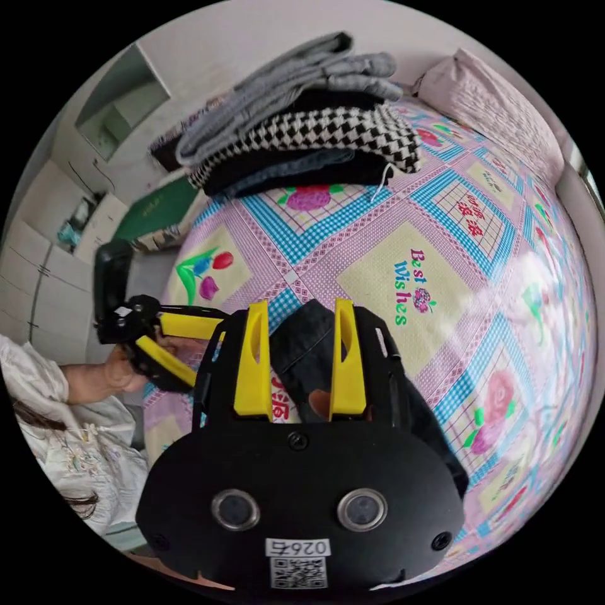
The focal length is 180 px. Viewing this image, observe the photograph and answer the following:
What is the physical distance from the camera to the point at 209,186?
1.049ft

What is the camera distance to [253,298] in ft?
0.961

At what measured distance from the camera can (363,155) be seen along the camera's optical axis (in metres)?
0.259

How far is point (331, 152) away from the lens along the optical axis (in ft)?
0.830

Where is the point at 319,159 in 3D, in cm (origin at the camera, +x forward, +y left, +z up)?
(27.1, -3.3, 28.1)

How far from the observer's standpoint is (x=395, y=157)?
202 mm

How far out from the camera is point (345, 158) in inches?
10.40

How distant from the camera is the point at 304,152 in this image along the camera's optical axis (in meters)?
0.255

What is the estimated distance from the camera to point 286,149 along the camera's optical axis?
24.5 cm

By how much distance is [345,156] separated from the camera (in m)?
0.261
